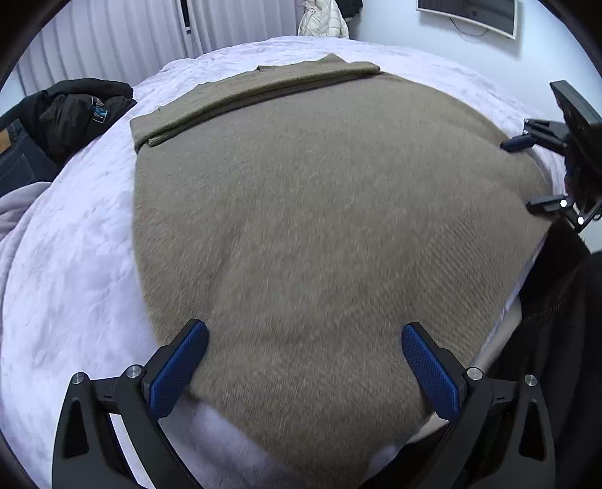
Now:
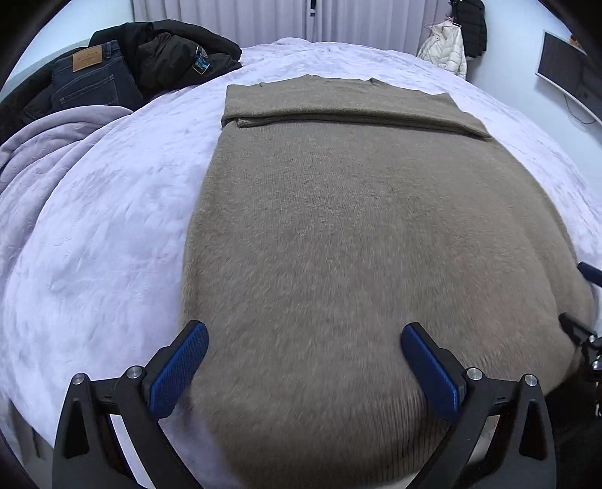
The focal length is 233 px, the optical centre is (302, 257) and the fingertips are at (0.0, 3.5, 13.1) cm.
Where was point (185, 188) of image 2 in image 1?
[121, 213]
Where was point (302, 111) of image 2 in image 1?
[202, 109]
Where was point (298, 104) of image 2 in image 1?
[197, 107]
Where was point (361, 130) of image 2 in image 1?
[260, 106]
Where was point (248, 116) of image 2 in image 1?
[156, 132]
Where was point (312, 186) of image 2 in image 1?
[231, 159]
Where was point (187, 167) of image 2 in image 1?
[117, 196]
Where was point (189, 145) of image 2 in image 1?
[112, 181]
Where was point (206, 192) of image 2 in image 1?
[137, 203]
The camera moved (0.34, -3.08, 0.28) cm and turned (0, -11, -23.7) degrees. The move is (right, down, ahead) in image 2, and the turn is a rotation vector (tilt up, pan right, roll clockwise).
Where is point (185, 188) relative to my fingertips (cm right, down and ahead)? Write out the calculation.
In image 1: (121, 213)
Lens distortion: too large to triangulate
Depth: about 16.6 cm
Right of the camera: about -9.5 cm
Down from the camera: about -5.6 cm
From the fingertips = (right, down, depth) - fingertips = (-9.5, -5.6, 16.6) - (0.0, 3.5, 13.1) = (-9.5, -9.1, 3.5) cm
Would the fingertips close on that exact spot? no
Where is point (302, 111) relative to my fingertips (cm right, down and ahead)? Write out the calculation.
In image 1: (202, 109)
Lens distortion: too large to triangulate
Depth: about 23.8 cm
Right of the camera: about 0.0 cm
Down from the camera: about -17.4 cm
From the fingertips = (right, down, depth) - fingertips = (0.0, -17.4, 23.8) - (0.0, 3.5, 13.1) = (0.0, -20.9, 10.7) cm
Would the fingertips close on that exact spot? no
